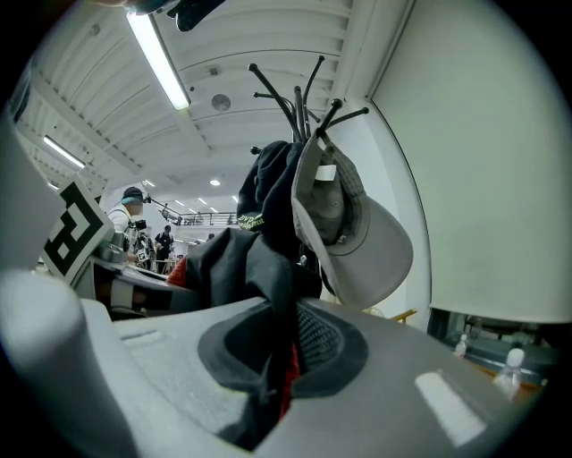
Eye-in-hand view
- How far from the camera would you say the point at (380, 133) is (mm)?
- 792 millimeters
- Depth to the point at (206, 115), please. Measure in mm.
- 1343 millimeters
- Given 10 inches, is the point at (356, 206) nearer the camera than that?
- Yes
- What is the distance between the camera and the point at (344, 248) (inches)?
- 7.5 inches
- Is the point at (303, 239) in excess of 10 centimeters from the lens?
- Yes
